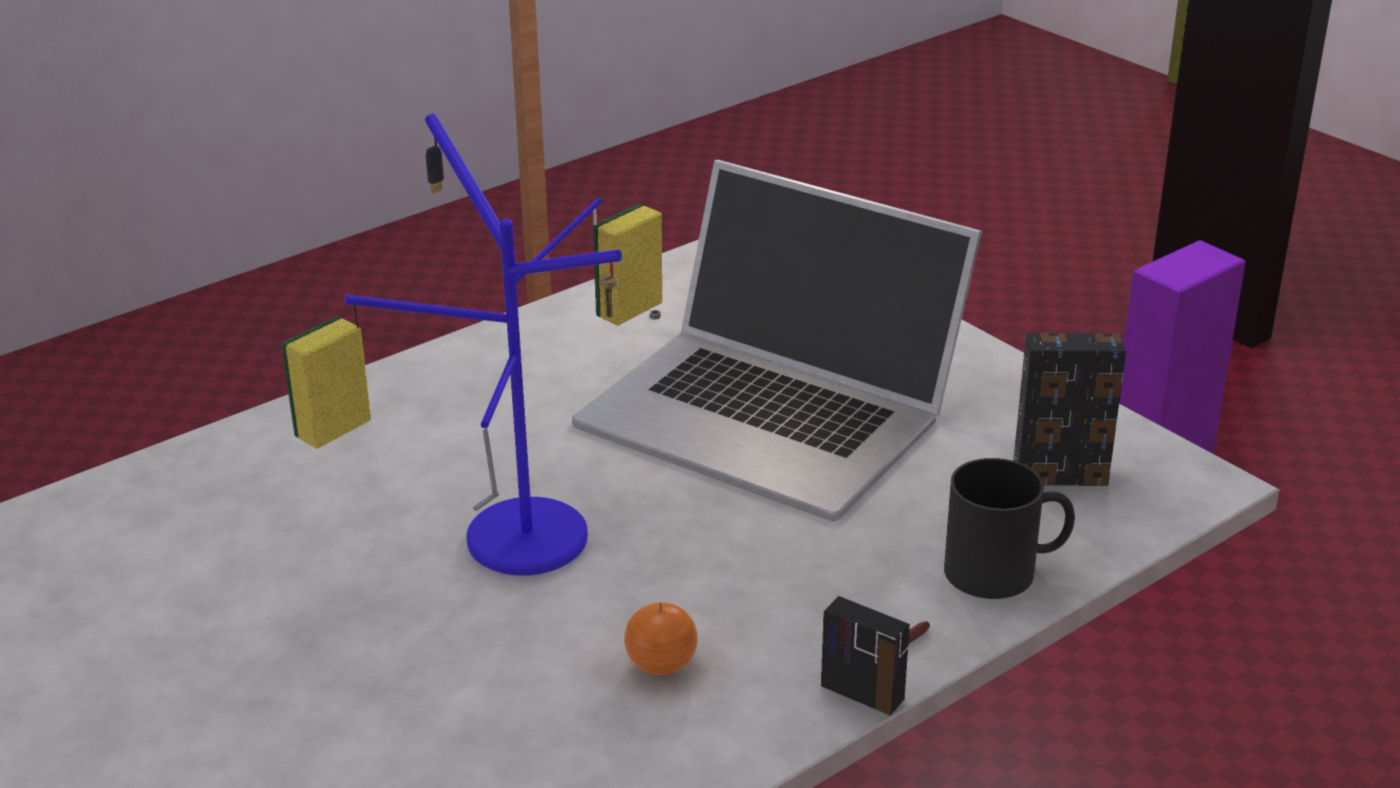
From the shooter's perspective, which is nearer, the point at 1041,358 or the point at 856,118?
the point at 1041,358

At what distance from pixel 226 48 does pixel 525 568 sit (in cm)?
252.4

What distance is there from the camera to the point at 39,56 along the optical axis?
3.82m

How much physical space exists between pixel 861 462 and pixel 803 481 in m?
0.07

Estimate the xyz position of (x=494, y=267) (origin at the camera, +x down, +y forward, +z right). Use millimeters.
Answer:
(-294, 4360, -477)

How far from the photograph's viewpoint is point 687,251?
249.6 centimetres

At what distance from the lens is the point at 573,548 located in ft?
6.29

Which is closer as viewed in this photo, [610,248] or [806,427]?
[610,248]

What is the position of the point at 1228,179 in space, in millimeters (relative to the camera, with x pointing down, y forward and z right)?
(-448, 3917, 1103)

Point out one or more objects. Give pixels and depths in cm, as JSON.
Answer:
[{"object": "USB stick", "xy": [434, 168], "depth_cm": 187.4}, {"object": "hex key", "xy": [491, 473], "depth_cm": 175.0}]

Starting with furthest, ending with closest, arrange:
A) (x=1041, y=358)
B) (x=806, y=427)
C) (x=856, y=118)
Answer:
1. (x=856, y=118)
2. (x=806, y=427)
3. (x=1041, y=358)

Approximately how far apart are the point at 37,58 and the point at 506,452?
2.19 metres

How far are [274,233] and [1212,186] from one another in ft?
6.91

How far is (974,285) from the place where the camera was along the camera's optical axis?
14.017 ft

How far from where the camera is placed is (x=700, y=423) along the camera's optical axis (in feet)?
6.95

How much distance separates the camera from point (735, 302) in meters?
2.25

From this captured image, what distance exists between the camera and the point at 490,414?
172.5cm

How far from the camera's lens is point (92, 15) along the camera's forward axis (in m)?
3.85
